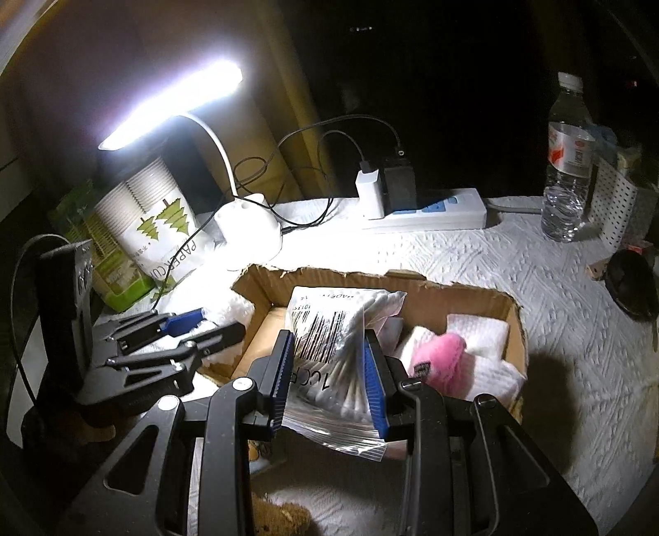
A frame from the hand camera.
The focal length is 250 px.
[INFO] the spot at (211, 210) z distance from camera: 579 millimetres.
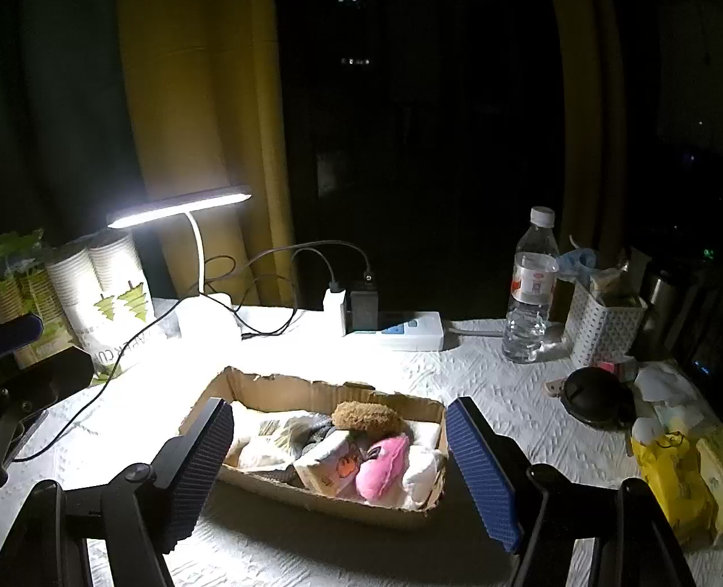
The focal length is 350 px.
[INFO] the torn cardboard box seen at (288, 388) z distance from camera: 386 millimetres.
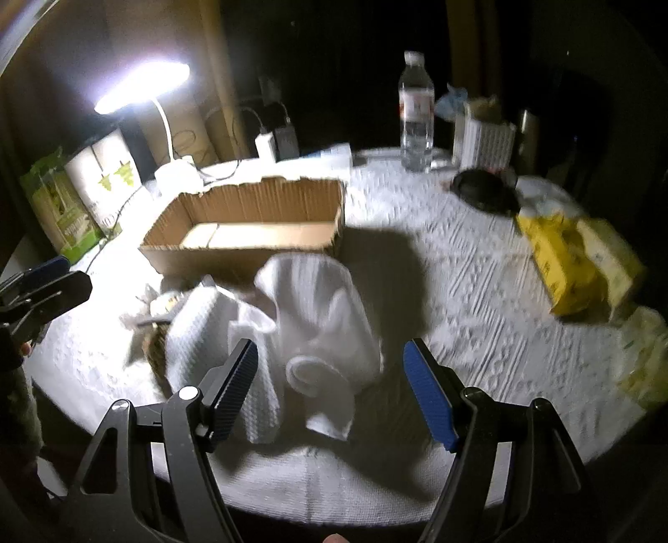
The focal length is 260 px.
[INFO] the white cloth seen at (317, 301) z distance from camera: 201 millimetres.
